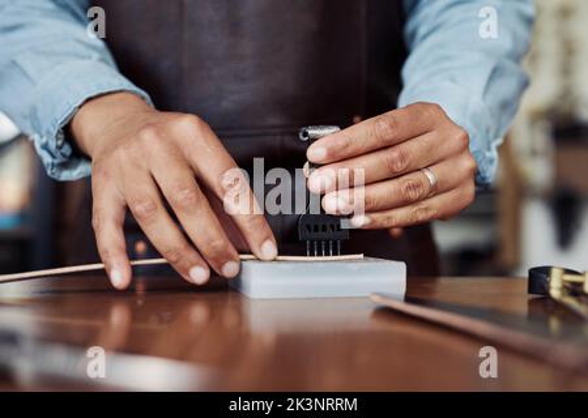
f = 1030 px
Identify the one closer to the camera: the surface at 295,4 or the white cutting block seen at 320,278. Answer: The white cutting block seen at 320,278.
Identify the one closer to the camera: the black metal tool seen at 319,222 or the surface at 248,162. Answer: The black metal tool seen at 319,222.
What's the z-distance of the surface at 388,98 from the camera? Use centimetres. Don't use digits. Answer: One hundred five centimetres.
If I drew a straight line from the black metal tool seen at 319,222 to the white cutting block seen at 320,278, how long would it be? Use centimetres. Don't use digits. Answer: Seven centimetres.
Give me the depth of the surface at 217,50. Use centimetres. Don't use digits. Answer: Ninety-nine centimetres.
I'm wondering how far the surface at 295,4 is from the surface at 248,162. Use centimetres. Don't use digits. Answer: Sixteen centimetres.
